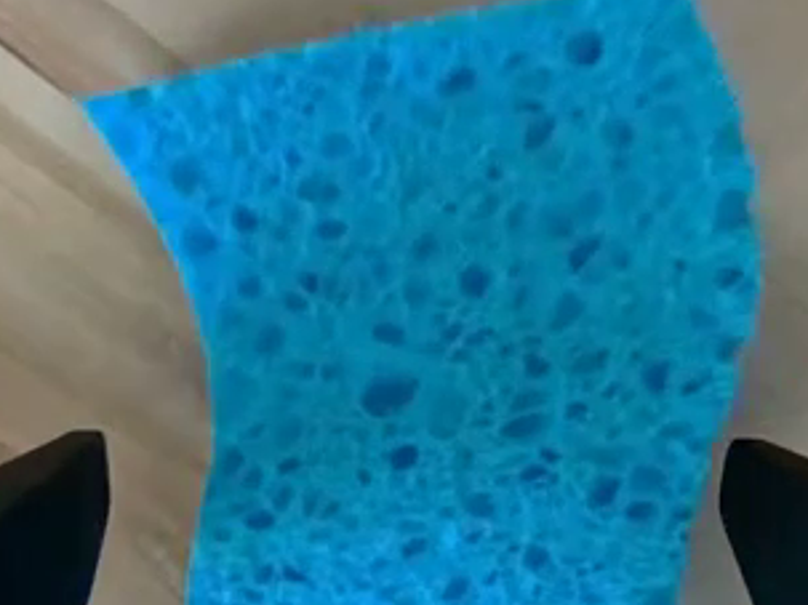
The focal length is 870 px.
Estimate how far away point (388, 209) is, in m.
0.093
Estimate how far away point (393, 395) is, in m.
0.099
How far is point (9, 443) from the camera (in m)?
0.115
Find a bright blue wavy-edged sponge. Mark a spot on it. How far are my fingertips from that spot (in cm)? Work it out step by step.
Where the fingertips would meet: pixel (435, 483), depth ≈ 11.0 cm
Bright blue wavy-edged sponge: pixel (446, 190), depth ≈ 9.2 cm
Ahead = object depth − fingertip depth = 9.2 − 11.0 = -1.8 cm
Right of the fingertips ≈ 0.0 cm
Down from the fingertips ≈ -3.4 cm
Straight-line distance = √(ahead² + right² + down²) = √((-1.8)² + 0.0² + (-3.4)²) = 3.8 cm
